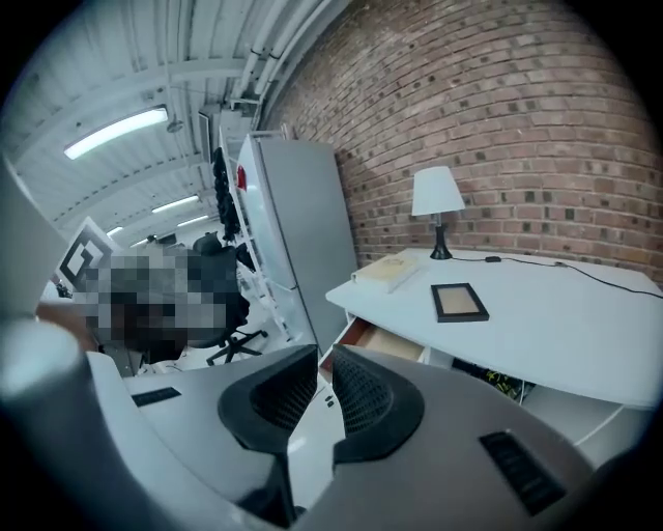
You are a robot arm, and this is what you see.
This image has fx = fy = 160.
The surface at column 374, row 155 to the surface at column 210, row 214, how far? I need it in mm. 5519 millimeters
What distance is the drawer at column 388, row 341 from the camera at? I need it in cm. 53.0 centimeters
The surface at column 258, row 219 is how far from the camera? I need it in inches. 34.5 inches
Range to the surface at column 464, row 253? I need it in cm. 56.0 centimeters
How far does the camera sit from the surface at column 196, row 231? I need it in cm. 419.5 centimeters
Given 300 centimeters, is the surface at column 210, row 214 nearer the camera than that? no
